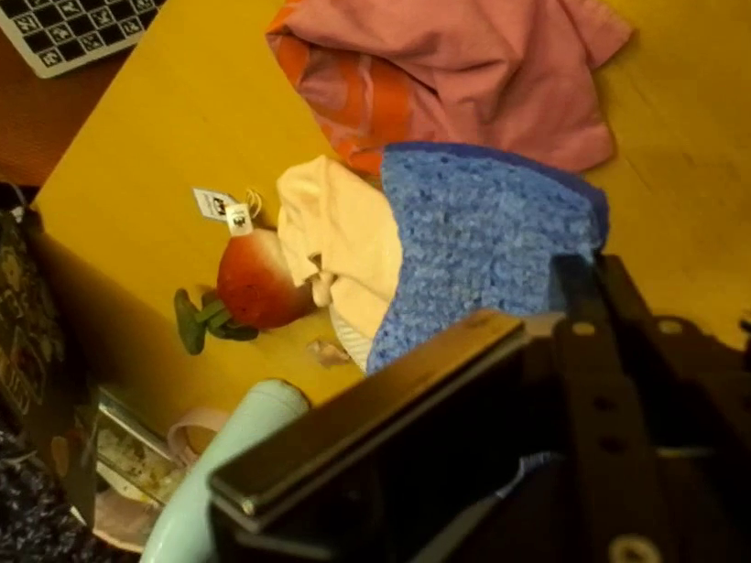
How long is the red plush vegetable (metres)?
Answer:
around 0.084 m
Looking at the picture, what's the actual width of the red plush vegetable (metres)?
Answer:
Around 0.059 m, I'd say.
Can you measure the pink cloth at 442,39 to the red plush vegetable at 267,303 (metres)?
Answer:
Close to 0.290 m.
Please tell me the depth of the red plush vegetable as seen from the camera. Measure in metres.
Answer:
Somewhere near 0.538 m.
